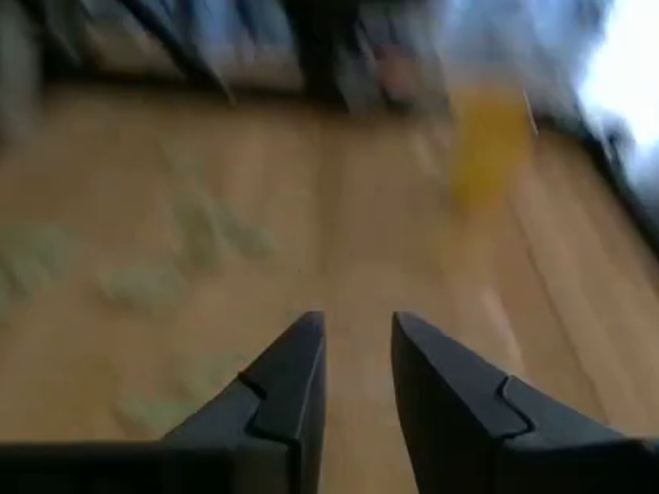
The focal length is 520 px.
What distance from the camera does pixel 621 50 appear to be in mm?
2880

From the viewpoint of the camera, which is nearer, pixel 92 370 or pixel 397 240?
pixel 92 370

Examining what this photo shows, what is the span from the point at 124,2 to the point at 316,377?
2.205ft

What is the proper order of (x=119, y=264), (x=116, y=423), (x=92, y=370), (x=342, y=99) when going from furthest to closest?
(x=342, y=99), (x=119, y=264), (x=92, y=370), (x=116, y=423)

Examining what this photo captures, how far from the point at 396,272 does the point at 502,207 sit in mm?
173

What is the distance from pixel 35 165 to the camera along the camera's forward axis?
540 mm

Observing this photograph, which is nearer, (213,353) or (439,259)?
(213,353)

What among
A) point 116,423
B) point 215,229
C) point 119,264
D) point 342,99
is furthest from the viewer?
point 342,99

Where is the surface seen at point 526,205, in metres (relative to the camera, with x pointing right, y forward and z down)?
(0.217, 0.574, -0.045)

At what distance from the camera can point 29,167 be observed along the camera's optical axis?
536 mm

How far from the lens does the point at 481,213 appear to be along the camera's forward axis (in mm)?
556

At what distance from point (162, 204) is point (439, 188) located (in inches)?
11.71

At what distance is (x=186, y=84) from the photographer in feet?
2.246

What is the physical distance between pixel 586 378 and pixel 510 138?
0.241 m

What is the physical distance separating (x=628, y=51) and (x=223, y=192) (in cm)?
321.5

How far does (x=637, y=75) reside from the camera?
8.976 feet

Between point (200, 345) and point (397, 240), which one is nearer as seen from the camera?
point (200, 345)

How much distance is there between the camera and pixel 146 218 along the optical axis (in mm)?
494

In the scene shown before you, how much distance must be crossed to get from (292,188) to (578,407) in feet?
1.103

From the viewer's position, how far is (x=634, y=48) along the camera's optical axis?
2989 mm

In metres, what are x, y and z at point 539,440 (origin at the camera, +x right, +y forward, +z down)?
(0.024, 0.060, 0.022)

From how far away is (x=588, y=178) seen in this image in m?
0.631

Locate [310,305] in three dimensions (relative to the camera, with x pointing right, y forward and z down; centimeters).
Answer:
(-1.6, 43.4, 4.9)
